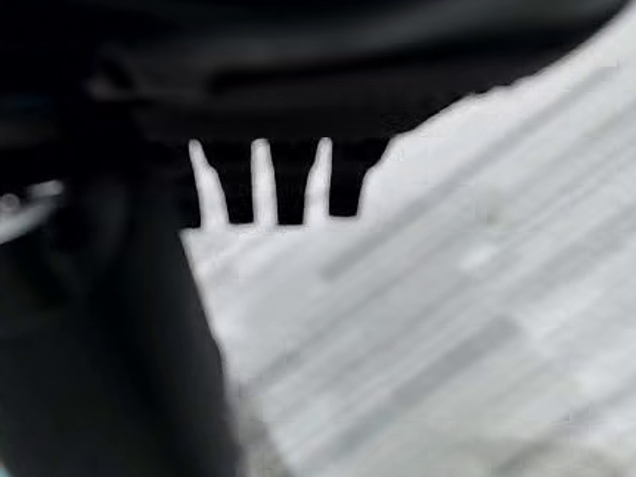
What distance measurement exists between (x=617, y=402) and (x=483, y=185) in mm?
331

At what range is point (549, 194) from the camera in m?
0.685

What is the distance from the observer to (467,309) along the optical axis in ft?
2.136

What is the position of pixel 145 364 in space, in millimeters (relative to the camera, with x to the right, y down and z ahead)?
(-28, 21, 72)

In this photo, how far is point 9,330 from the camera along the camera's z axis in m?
0.059

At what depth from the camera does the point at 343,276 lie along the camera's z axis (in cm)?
72.1

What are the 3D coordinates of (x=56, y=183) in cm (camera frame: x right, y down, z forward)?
(-3.6, -0.8, 5.9)

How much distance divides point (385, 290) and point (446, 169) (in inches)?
8.87

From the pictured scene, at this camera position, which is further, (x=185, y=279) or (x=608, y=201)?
(x=608, y=201)

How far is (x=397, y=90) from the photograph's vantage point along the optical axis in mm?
64

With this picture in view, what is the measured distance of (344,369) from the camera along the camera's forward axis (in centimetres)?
66.6

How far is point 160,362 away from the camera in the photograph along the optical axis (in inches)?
2.93

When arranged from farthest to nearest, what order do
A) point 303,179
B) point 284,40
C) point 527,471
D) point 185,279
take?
point 527,471 > point 303,179 > point 185,279 > point 284,40

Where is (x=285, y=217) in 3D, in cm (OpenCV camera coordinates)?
(-1.1, -0.7, 15.4)

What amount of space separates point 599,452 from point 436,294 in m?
0.257

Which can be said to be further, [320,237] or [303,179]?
[320,237]

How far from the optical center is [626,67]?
2.393 ft

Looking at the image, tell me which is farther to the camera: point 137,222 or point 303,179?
point 303,179

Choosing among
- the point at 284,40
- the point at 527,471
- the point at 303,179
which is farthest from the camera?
the point at 527,471

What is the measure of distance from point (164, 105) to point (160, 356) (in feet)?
0.136

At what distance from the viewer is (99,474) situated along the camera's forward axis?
0.246ft
